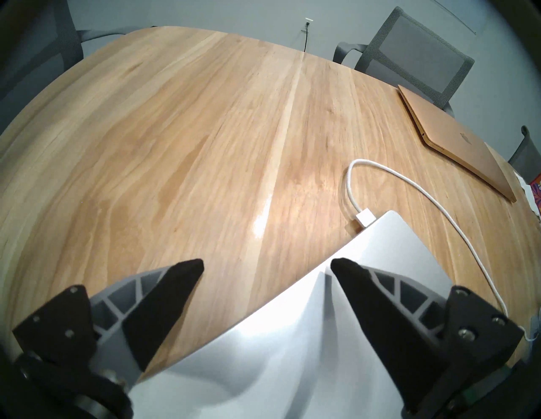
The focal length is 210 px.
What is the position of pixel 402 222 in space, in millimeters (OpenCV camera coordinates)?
(113, 12, 164)

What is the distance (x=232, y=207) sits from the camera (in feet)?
0.50

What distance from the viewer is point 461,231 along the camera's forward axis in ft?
0.67

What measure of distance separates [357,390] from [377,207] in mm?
149

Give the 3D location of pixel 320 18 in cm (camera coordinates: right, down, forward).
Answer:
(44.7, -165.0, 151.8)

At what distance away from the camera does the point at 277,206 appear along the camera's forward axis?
0.16 meters

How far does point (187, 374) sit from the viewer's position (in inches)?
3.24

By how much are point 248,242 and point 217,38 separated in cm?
37.8

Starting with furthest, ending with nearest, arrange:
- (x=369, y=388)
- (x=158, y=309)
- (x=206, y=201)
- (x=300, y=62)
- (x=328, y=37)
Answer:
(x=328, y=37) > (x=300, y=62) > (x=206, y=201) > (x=369, y=388) > (x=158, y=309)

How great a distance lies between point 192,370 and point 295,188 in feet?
0.47

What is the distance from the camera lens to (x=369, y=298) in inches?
3.10

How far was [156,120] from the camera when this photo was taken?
18.1 centimetres

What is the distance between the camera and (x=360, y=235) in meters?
0.15

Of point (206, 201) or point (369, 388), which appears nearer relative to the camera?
point (369, 388)

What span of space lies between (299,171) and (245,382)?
16.0cm

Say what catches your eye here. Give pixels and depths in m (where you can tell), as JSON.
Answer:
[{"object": "small white plug", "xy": [366, 218], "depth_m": 0.167}, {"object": "cable", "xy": [414, 184]}]

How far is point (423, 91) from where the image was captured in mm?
846

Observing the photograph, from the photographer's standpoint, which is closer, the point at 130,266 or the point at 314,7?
the point at 130,266
